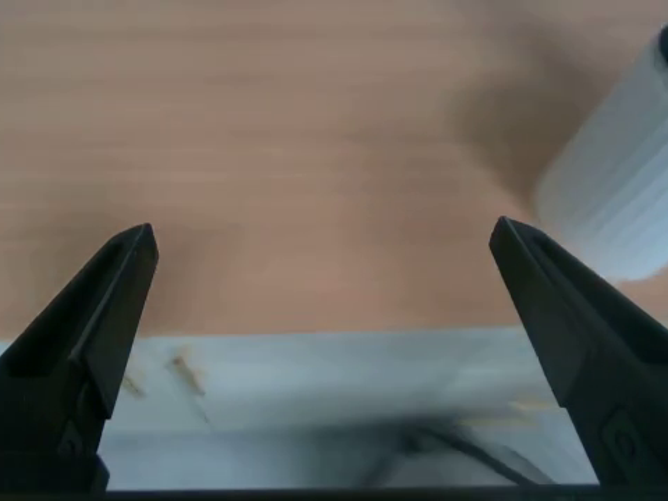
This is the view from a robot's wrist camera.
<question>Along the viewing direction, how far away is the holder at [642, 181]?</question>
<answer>About 404 mm</answer>
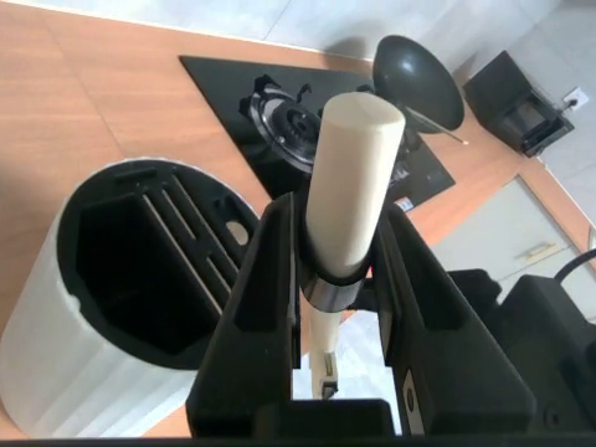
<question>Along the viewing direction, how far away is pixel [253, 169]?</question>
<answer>About 649 mm</answer>
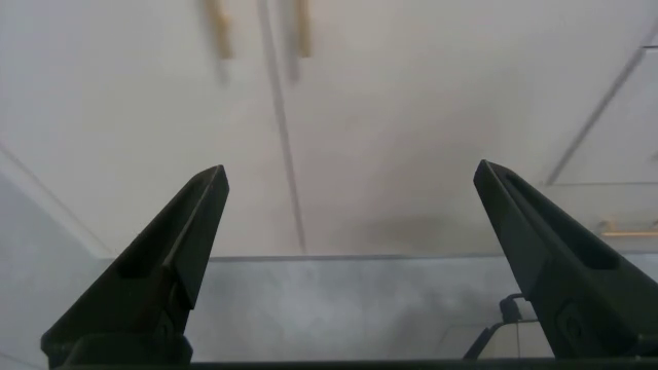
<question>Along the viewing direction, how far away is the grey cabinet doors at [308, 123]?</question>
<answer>About 439 mm</answer>
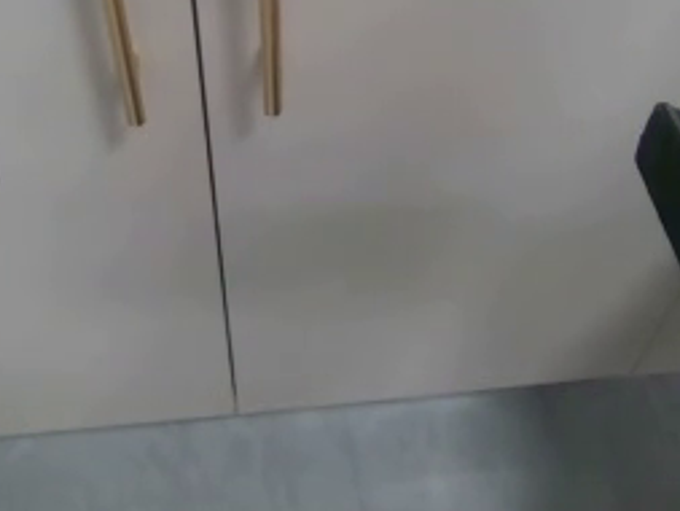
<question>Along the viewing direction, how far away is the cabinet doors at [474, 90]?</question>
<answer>About 563 mm</answer>
